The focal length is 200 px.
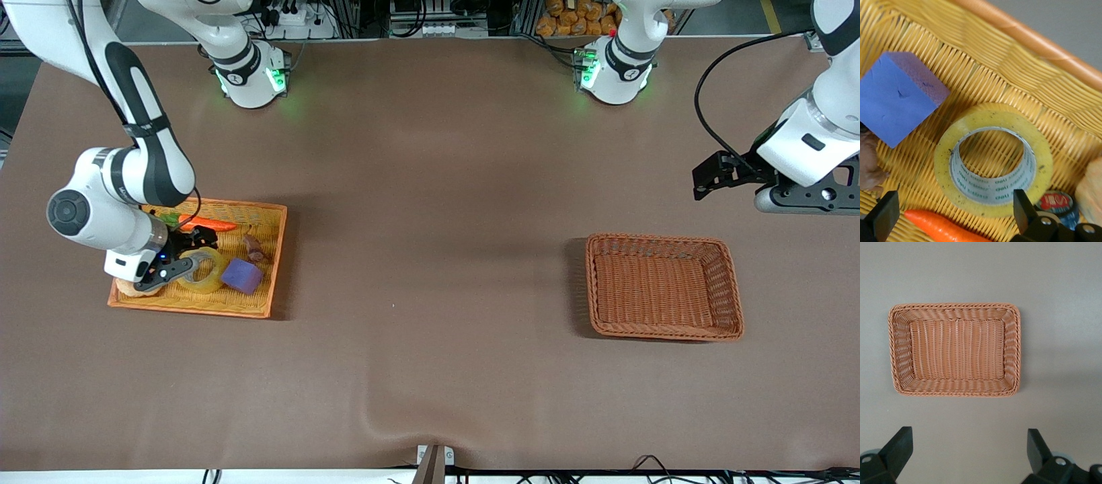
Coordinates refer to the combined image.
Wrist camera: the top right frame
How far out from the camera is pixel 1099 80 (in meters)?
0.149

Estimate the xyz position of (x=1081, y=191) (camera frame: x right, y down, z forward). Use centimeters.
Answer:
(10.7, 7.6, 21.3)

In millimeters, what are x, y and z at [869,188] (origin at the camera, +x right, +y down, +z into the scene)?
(-113, 69, 191)

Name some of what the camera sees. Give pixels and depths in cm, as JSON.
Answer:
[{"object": "small can", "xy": [1057, 203], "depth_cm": 21.6}, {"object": "tape", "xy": [1042, 156], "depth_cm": 18.0}, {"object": "carrot", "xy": [938, 228], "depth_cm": 23.4}]

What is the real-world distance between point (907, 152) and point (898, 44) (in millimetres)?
124

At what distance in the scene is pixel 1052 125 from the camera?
0.221 metres

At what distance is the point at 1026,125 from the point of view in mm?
174

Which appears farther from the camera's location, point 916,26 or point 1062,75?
point 916,26

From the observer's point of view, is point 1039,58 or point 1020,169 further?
point 1020,169

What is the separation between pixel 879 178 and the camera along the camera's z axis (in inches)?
7.85

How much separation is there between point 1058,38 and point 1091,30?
3.3cm

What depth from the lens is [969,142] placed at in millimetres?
231

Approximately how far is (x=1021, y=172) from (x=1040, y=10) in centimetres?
17.0

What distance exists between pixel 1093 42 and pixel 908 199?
0.280 metres

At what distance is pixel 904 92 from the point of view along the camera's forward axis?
15.3 cm

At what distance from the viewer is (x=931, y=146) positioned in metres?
0.230

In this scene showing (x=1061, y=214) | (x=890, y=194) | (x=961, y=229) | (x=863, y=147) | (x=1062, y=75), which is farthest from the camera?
(x=961, y=229)

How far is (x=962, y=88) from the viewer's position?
0.213 m
